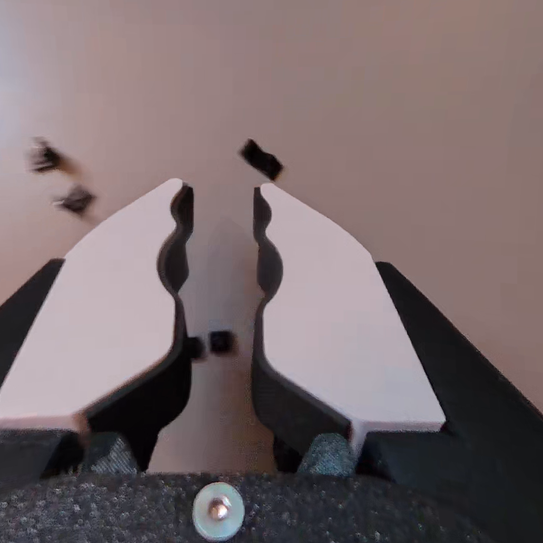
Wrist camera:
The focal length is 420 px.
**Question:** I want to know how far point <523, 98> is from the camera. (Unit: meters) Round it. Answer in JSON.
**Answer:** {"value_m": 0.20}

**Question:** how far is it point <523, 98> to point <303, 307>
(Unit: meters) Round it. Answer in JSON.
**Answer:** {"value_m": 0.18}

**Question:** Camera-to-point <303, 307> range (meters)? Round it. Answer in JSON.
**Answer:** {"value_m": 0.08}

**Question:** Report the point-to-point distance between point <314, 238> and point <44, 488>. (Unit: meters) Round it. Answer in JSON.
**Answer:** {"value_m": 0.07}

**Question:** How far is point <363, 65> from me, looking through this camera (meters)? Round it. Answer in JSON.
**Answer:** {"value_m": 0.18}

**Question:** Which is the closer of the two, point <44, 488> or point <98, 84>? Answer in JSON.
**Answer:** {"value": "point <44, 488>"}

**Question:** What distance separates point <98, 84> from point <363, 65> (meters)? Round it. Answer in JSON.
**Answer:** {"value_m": 0.11}

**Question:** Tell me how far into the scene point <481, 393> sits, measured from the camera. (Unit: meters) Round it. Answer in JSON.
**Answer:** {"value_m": 0.07}

